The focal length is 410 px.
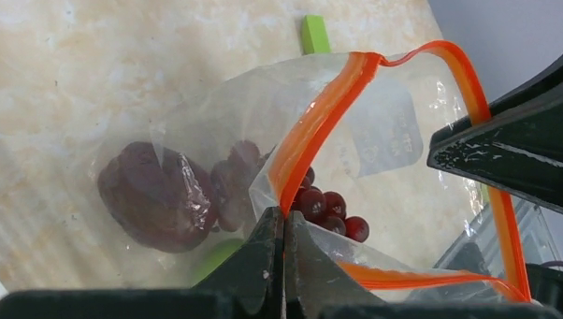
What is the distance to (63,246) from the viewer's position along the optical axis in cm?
28.8

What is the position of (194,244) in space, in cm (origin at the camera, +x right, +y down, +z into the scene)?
(-7.2, 7.1, 33.6)

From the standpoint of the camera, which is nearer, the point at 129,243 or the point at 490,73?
the point at 129,243

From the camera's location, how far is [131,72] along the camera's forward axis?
0.339m

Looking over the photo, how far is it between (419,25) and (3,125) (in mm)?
530

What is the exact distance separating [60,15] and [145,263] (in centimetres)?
20.5

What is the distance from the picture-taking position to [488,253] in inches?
22.65

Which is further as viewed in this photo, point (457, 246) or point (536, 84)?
point (457, 246)

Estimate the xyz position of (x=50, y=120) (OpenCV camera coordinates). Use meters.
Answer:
(-0.171, -0.029, 0.299)

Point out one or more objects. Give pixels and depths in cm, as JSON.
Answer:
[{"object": "zipper", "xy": [319, 123], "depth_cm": 15.2}, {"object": "maroon fruit", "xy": [155, 197], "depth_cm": 31.7}]

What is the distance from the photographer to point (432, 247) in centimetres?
52.2

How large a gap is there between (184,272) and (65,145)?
0.447 ft

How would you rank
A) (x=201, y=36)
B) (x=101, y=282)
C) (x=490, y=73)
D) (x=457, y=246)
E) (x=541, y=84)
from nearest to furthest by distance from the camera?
(x=541, y=84) → (x=101, y=282) → (x=201, y=36) → (x=457, y=246) → (x=490, y=73)

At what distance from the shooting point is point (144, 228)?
12.53 inches

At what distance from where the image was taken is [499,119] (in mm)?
212

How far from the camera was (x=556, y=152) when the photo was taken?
0.203 m

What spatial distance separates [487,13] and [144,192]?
569mm

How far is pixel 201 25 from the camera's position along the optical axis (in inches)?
15.18
